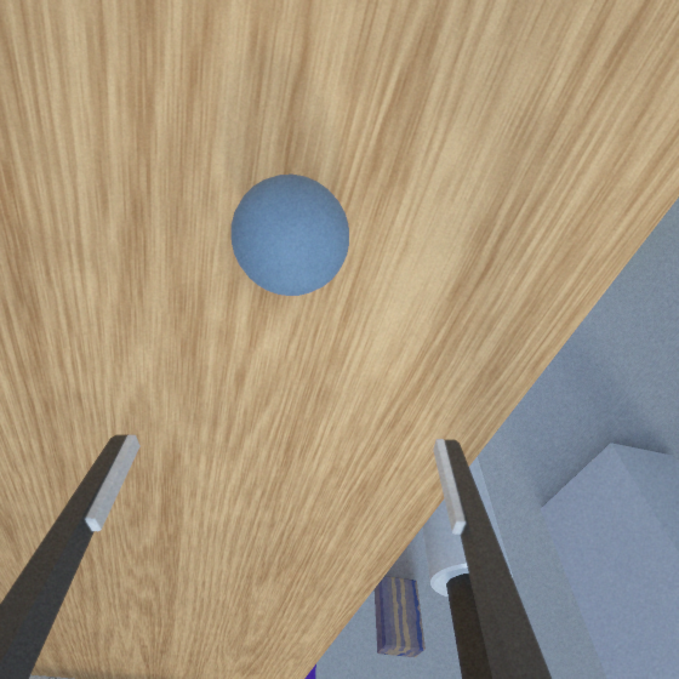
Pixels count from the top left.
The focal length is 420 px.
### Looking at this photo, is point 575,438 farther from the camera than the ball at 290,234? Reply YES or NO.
YES

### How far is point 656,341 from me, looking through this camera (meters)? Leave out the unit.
1.031

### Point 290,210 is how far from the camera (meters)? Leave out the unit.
0.174

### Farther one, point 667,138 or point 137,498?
point 137,498

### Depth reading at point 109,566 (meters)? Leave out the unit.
0.491

